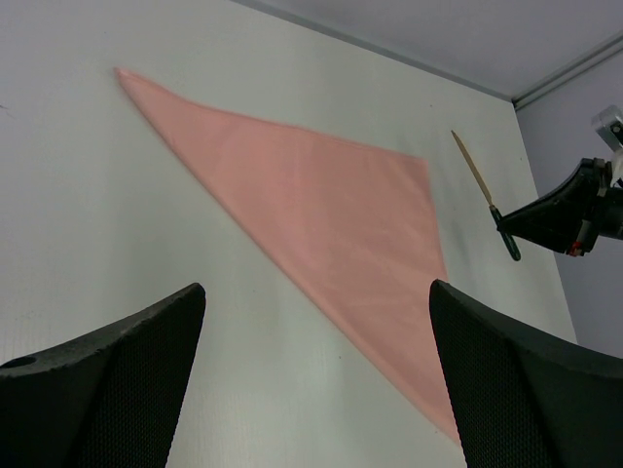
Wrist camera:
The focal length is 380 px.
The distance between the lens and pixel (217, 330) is 0.403 m.
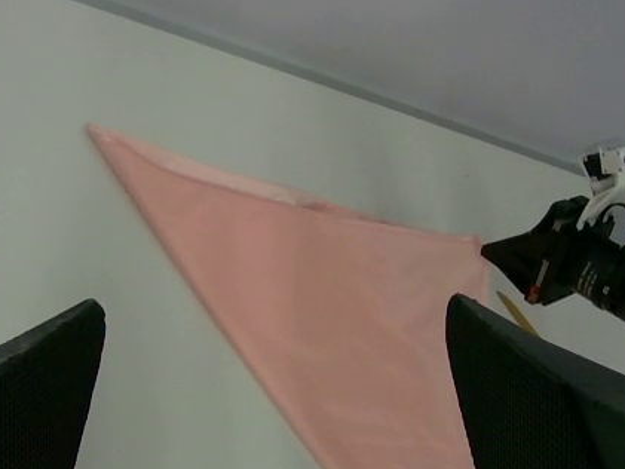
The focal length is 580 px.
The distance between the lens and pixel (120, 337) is 0.508 m.
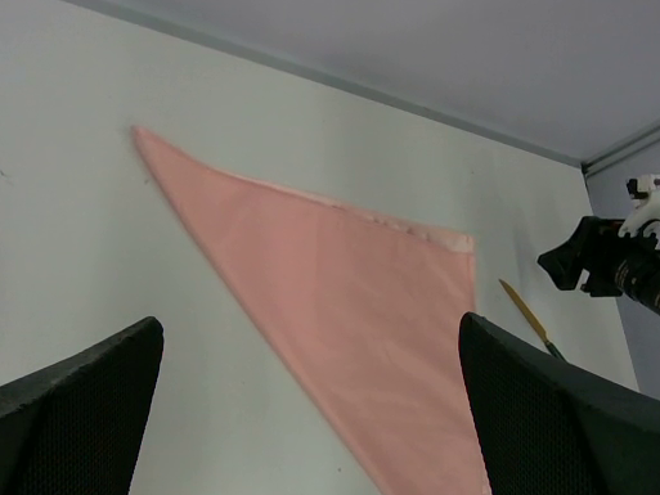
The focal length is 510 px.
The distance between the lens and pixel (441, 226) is 0.722 m.
